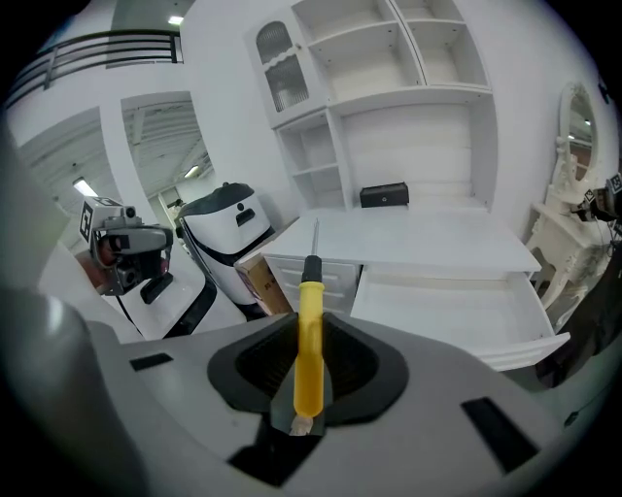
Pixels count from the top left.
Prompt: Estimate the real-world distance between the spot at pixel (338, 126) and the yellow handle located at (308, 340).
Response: 80.1 centimeters

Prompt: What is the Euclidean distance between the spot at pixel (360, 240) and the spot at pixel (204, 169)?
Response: 592.4 centimeters

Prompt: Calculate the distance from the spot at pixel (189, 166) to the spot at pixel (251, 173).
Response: 471.0 centimeters

